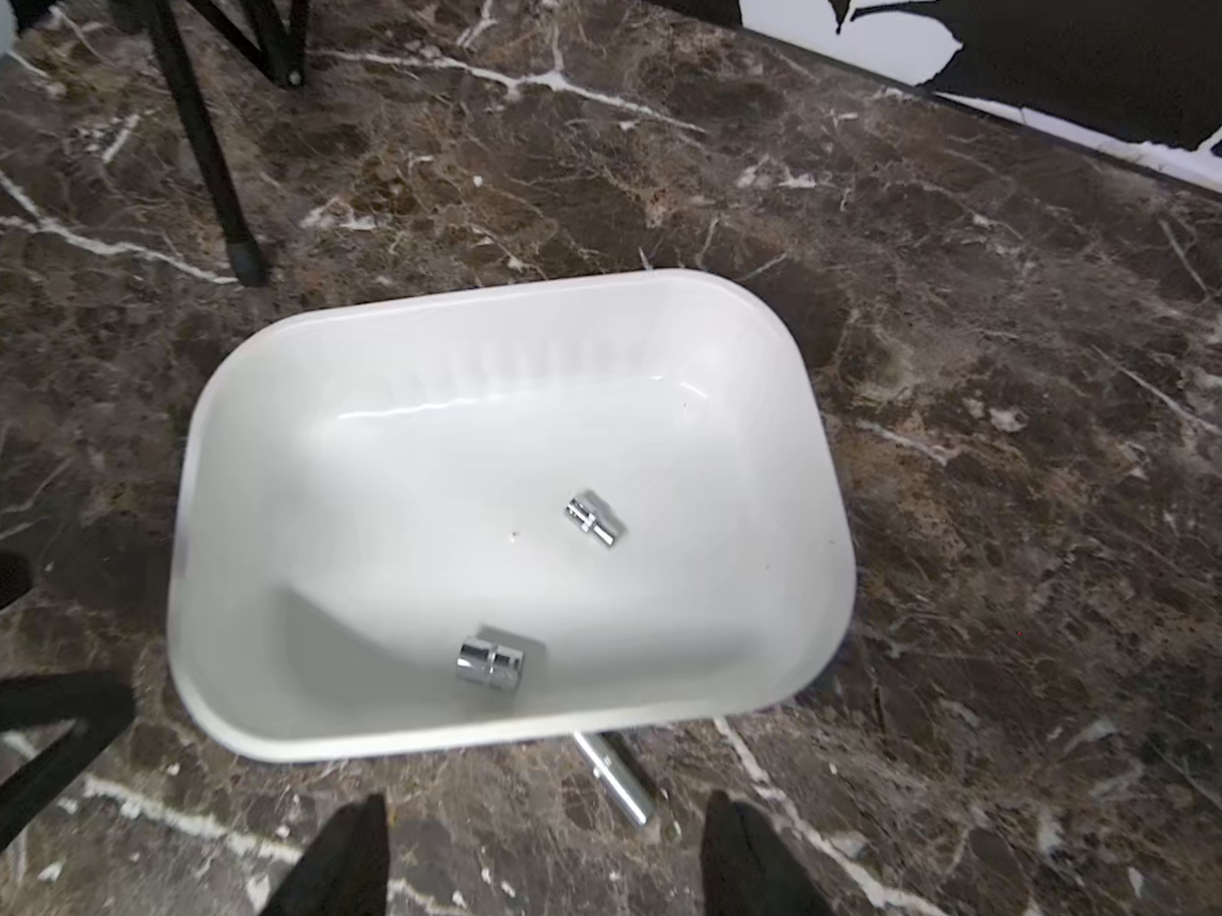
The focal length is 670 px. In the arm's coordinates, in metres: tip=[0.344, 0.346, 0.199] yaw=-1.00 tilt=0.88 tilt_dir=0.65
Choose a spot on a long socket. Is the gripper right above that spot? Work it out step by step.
Long socket: pixel (617, 778)
Going straight down, the gripper lands at: (582, 781)
Offset right in the picture ≈ 0.014 m
Offset up in the picture ≈ 0.001 m
Picture right, in the arm's axes = (cos(yaw), sin(yaw)) = (cos(-1.00), sin(-1.00)) = (0.540, -0.841)
Picture up, in the arm's axes = (-sin(yaw), cos(yaw)) = (0.841, 0.540)
Move = offset right × picture right + offset up × picture up = 0.014 × (0.540, -0.841) + 0.001 × (0.841, 0.540) = (0.008, -0.011) m
New position = tip + move = (0.344, 0.346) + (0.008, -0.011) = (0.352, 0.335) m
Distance to move = √(0.008² + (-0.011)²) = 0.014 m
Lined up (within 0.02 m)? 0.014 < 0.02, so yes
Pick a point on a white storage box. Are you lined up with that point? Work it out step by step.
White storage box: pixel (313, 410)
Going straight down, the gripper lands at: (582, 781)
Offset right in the picture ≈ -0.121 m
Offset up in the picture ≈ 0.145 m
Picture right, in the arm's axes = (cos(yaw), sin(yaw)) = (cos(-1.00), sin(-1.00)) = (0.540, -0.841)
Picture up, in the arm's axes = (-sin(yaw), cos(yaw)) = (0.841, 0.540)
Move = offset right × picture right + offset up × picture up = -0.121 × (0.540, -0.841) + 0.145 × (0.841, 0.540) = (0.057, 0.180) m
New position = tip + move = (0.344, 0.346) + (0.057, 0.180) = (0.401, 0.526) m
Distance to move = √(0.057² + 0.180²) = 0.189 m
Lined up (within 0.02 m)? 0.189 ≥ 0.02, so no
